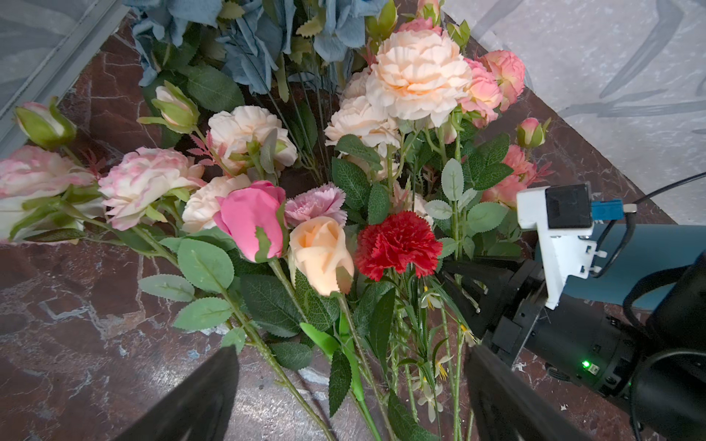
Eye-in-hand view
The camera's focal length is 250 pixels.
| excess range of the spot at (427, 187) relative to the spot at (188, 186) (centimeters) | 8.7 |
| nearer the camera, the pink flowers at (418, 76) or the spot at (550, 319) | pink flowers at (418, 76) |
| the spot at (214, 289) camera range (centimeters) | 20.5 |
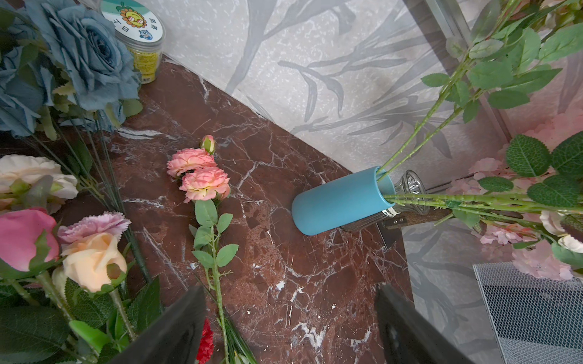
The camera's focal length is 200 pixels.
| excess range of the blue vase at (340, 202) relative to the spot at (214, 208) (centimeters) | 5.3 |
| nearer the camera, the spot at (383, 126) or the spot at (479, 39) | spot at (479, 39) |
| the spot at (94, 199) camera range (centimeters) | 28.0 |
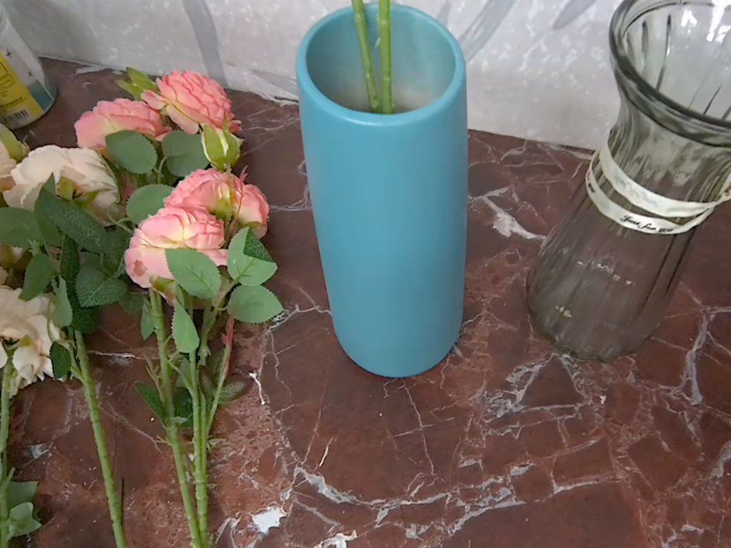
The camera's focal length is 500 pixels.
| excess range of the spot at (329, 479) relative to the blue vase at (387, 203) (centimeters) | 11.0 |
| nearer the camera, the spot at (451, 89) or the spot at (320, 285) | spot at (451, 89) |
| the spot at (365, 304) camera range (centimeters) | 30.3 |
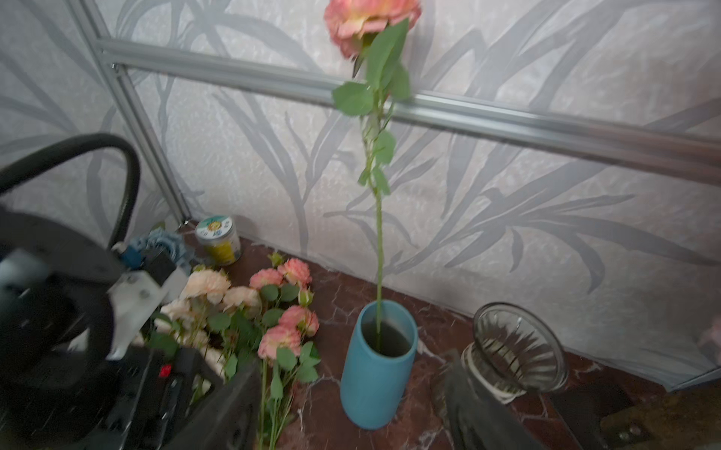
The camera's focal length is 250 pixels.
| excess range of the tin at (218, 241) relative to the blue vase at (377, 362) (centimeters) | 29.7 |
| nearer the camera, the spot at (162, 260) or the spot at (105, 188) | spot at (162, 260) |
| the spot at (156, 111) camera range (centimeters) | 56.2 |
